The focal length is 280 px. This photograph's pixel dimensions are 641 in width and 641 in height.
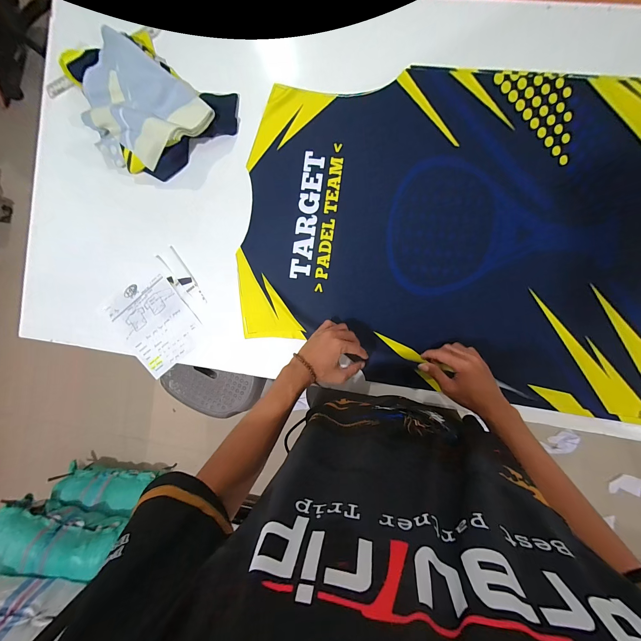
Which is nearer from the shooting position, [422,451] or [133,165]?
[422,451]

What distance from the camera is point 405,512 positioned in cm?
23.4

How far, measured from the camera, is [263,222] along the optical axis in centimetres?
57.4

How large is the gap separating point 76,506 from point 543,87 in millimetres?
2104

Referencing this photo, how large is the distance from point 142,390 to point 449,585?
1.63m

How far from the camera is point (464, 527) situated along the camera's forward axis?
22.0 cm

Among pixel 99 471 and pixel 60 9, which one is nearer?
pixel 60 9

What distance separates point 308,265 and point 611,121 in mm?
619

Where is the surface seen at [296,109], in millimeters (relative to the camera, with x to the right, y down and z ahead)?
(-47, -420, 565)

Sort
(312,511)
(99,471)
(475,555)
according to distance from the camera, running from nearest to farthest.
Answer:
(475,555), (312,511), (99,471)

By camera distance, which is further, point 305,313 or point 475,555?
point 305,313

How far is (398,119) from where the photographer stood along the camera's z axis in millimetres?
550

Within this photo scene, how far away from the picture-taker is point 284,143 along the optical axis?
22.53 inches

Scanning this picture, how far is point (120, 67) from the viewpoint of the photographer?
540mm

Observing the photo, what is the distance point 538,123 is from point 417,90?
0.23m

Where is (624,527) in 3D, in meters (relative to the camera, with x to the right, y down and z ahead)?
(1.350, 0.919, 1.261)

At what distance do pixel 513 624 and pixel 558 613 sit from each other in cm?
3.5

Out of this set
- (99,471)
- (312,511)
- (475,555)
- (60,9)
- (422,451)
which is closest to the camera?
(475,555)

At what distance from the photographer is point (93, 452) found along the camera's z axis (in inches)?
60.31

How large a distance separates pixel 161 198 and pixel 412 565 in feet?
2.28

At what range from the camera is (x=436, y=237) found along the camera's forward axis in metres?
0.56

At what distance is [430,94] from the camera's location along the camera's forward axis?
54.2 cm

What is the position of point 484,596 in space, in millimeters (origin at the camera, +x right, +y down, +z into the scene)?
(97, 163, 168)
